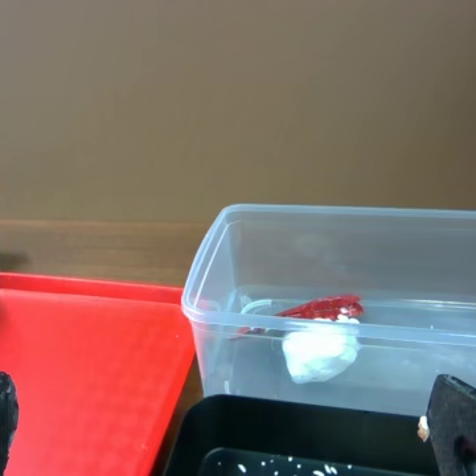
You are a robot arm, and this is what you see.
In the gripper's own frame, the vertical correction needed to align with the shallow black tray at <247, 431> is 0.166m down.
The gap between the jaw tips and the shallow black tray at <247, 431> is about 0.215m.
